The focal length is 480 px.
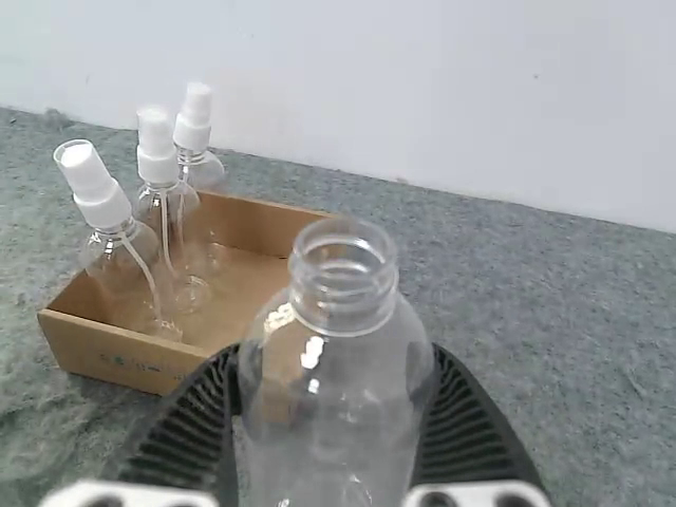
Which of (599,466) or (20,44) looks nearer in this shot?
(599,466)

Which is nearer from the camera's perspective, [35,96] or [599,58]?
[599,58]

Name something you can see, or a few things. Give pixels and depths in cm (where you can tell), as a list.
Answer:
- white wall (423,74): 41.1 cm
- clear open-necked bottle (333,370)

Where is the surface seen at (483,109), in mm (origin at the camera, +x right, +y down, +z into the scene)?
(130, -125, 417)

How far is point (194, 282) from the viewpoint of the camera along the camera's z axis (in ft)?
1.144

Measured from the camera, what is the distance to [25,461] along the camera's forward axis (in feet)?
0.848

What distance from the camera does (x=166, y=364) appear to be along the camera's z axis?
26.5cm

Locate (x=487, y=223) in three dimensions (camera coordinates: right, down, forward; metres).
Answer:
(0.134, -0.025, 0.418)

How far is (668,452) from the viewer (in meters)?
0.269

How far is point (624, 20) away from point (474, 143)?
0.460ft

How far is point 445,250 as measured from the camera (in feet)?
1.280

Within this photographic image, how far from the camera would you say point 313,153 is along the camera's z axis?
0.490m

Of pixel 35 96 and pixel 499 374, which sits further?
pixel 35 96

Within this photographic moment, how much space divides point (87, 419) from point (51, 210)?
22.1cm

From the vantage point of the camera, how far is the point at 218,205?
1.169 feet

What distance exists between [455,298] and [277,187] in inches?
7.82

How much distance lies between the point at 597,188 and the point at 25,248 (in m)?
0.485

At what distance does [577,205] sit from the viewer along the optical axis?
0.445 meters
